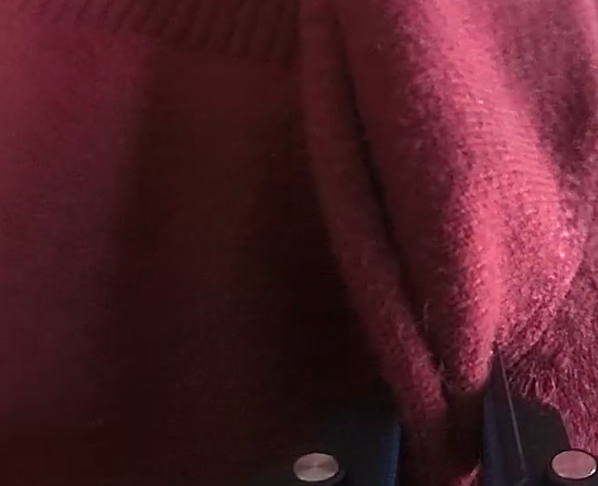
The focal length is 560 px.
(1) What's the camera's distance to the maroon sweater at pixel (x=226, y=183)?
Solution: I'd estimate 0.139 m.
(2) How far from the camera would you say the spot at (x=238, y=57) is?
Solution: It's about 0.154 m away.
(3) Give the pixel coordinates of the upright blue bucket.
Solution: This photo doesn't show any upright blue bucket.
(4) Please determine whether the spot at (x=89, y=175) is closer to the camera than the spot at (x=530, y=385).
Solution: no
